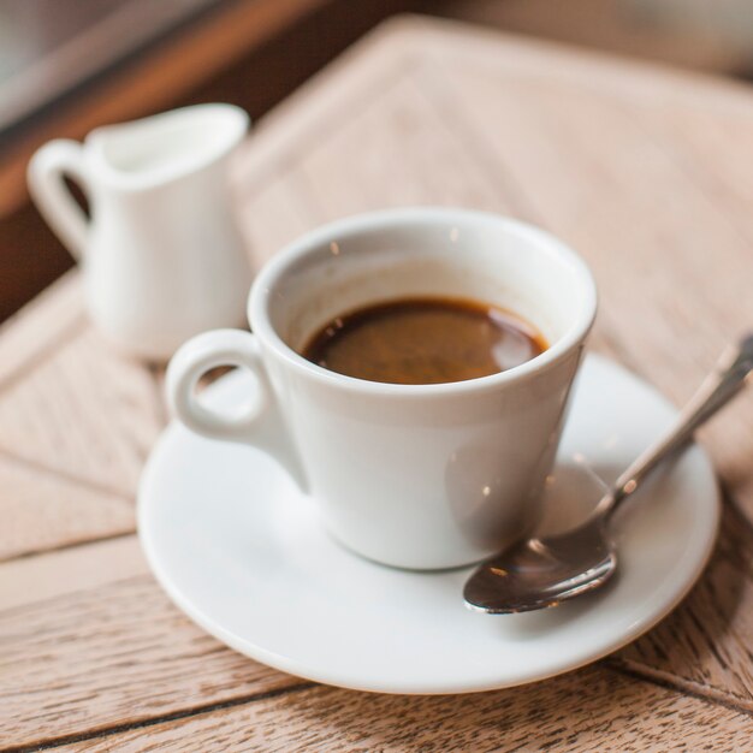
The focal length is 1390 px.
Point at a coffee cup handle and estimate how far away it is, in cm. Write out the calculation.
Position in the image: (250, 416)
Opposite edges: (183, 344), (307, 490)
Span in pixels = √((307 − 183)² + (490 − 344)²) = 192 px
True span ≈ 4.6 cm
Distance from the camera = focal length × true span ÷ span in pixels = 1390 × 4.6 ÷ 192 = 33.3 cm
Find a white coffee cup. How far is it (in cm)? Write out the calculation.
Position in the image: (405, 432)
Opposite edges: (171, 403), (575, 367)
Span in pixels = √((575 − 171)² + (403 − 367)²) = 406 px
True span ≈ 9.7 cm
Distance from the camera = focal length × true span ÷ span in pixels = 1390 × 9.7 ÷ 406 = 33.2 cm
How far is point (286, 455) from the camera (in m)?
0.348
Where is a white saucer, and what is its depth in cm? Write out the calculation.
Position in the image: (393, 611)
Opposite edges: (158, 573), (711, 544)
Span in pixels = √((711 − 158)² + (573 − 544)²) = 554 px
True span ≈ 13.1 cm
Distance from the camera = focal length × true span ÷ span in pixels = 1390 × 13.1 ÷ 554 = 32.9 cm
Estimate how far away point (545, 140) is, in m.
0.535
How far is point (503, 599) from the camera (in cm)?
31.5
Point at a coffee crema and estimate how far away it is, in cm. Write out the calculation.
Position in the image: (424, 341)
Opposite edges: (303, 348), (541, 338)
Span in pixels = √((541 − 303)² + (348 − 338)²) = 238 px
True span ≈ 6.2 cm
Distance from the camera = focal length × true span ÷ span in pixels = 1390 × 6.2 ÷ 238 = 36.2 cm
